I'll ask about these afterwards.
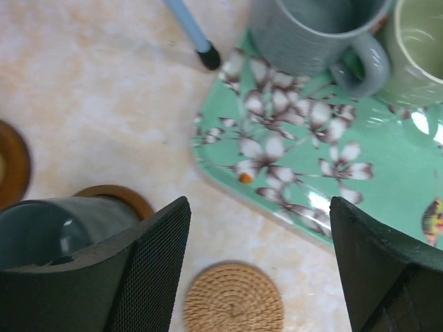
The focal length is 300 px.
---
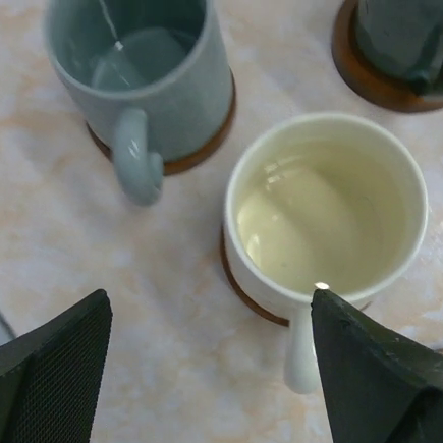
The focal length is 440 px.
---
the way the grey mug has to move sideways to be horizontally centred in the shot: right.
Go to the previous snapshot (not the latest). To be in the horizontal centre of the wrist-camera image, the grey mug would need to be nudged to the left.
